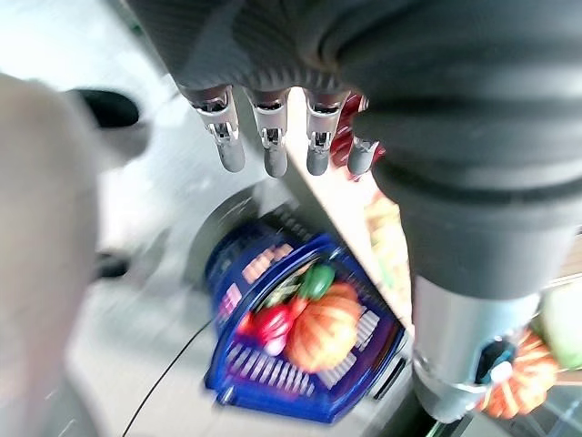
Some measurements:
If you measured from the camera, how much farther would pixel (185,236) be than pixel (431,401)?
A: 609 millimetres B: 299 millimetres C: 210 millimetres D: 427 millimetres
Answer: A: 609 millimetres
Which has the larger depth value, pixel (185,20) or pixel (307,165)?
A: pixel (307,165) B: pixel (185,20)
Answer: A: pixel (307,165)
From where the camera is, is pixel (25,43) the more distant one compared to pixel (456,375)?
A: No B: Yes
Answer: B: Yes
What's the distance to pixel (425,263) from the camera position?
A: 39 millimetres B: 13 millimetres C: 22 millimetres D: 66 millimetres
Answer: D: 66 millimetres
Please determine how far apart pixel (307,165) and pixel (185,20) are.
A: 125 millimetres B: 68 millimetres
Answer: A: 125 millimetres
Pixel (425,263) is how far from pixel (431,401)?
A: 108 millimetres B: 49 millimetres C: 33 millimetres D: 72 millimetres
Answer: B: 49 millimetres
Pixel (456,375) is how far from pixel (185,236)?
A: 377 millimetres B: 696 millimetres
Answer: B: 696 millimetres
